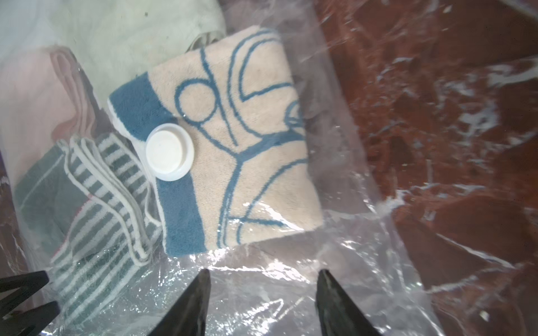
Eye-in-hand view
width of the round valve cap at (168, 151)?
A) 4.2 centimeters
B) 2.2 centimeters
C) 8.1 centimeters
A
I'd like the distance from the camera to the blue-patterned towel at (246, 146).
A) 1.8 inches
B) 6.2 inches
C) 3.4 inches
B
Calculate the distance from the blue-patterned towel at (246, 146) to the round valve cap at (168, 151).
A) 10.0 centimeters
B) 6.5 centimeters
B
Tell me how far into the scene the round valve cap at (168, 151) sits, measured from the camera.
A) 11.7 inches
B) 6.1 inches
B
